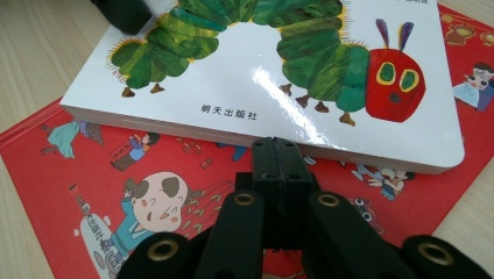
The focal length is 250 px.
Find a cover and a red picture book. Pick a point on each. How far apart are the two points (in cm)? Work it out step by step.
Cover: pixel (318, 72), depth ≈ 11.0 cm
Red picture book: pixel (117, 184), depth ≈ 11.6 cm
Difference in the image plane ≈ 10.4 cm
Depth difference = 11.6 - 11.0 = 0.6 cm
Straight-line distance = √(difference in the image plane² + depth difference²) = √(10.4² + 0.6²) = 10.4 cm
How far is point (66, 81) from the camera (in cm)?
16.0
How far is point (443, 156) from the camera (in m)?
0.089
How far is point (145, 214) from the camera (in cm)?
10.9
